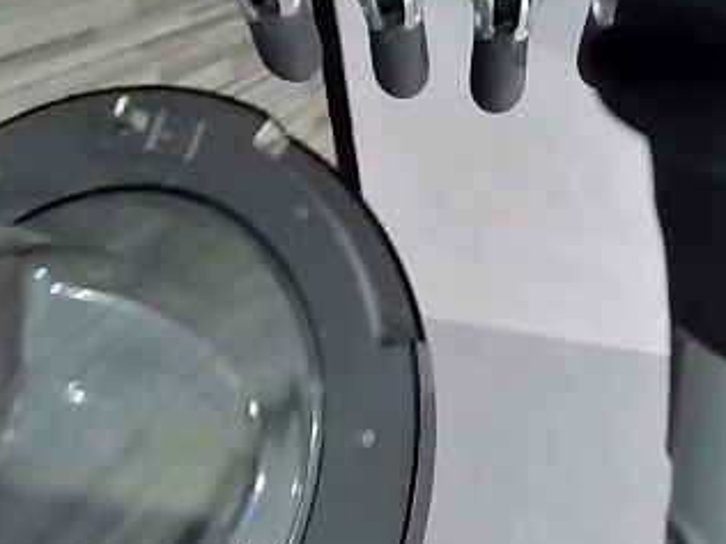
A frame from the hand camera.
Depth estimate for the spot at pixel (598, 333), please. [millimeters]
1432mm
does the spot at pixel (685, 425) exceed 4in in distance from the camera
no
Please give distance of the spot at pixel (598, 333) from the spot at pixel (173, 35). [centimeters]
98.7cm
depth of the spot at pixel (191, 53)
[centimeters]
111.4cm
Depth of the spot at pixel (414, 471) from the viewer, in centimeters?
31.6cm
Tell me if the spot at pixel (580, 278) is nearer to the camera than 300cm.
yes
